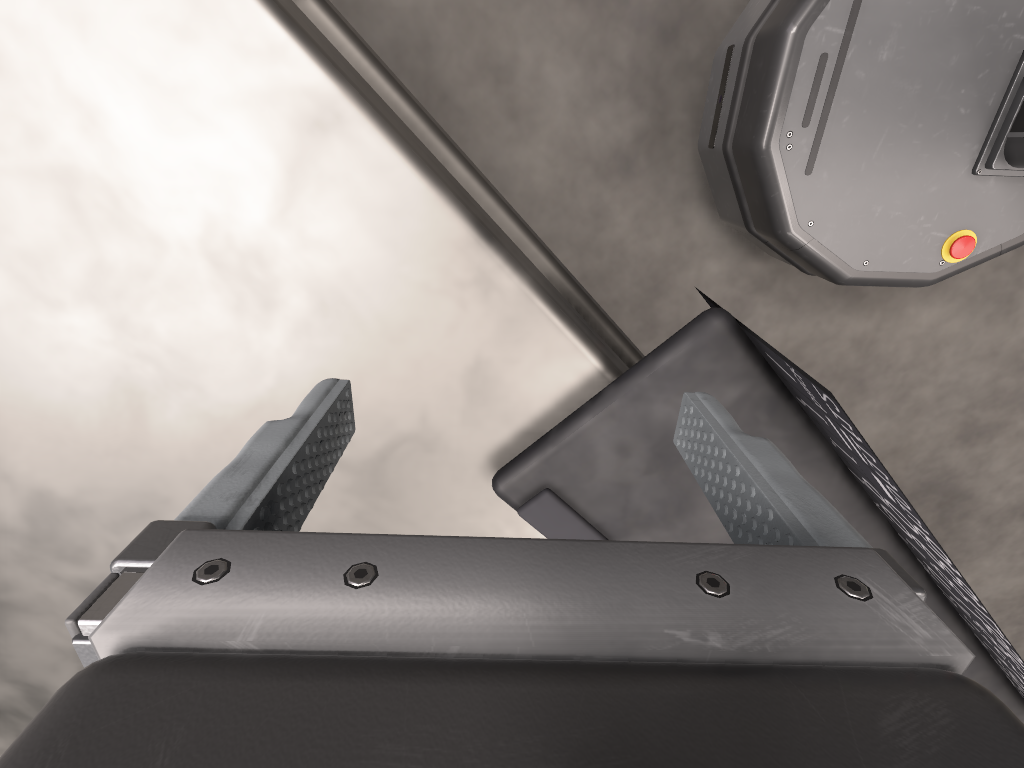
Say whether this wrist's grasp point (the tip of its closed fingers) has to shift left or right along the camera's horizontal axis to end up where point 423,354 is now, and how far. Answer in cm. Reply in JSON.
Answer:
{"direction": "left", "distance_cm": 4.8}

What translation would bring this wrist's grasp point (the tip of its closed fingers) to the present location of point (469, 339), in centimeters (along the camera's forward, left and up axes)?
(8.4, 2.4, 3.2)

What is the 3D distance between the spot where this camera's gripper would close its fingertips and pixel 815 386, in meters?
0.12

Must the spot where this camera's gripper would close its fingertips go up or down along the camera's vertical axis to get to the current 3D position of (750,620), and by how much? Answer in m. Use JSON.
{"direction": "down", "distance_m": 0.022}

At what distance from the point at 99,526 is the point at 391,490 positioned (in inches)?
7.49

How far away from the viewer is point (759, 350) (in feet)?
0.80

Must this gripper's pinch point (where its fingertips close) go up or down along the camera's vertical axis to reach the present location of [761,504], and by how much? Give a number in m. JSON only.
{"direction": "down", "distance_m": 0.019}

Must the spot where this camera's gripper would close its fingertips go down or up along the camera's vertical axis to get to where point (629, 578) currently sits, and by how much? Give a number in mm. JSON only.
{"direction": "down", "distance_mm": 19}

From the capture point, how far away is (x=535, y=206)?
3.008ft

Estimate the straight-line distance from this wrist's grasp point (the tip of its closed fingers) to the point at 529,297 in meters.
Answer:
0.09

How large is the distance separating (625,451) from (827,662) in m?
0.20

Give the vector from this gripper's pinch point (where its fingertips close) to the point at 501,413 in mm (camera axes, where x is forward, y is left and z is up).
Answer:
(105, 8, -7)

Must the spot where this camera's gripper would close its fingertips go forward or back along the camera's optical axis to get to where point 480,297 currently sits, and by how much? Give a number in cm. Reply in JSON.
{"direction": "forward", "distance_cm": 7.4}

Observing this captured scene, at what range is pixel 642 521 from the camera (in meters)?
0.28

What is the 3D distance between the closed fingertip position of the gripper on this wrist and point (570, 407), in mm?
108

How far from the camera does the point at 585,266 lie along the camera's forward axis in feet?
3.18

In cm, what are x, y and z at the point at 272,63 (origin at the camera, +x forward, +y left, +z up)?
(19.2, 9.7, 12.9)

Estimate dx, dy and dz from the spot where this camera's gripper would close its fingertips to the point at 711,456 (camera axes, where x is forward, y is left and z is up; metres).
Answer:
(-0.025, -0.056, -0.012)

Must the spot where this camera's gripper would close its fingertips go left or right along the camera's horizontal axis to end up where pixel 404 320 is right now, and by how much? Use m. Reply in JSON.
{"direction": "left", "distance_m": 0.056}

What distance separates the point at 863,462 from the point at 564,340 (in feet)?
0.49
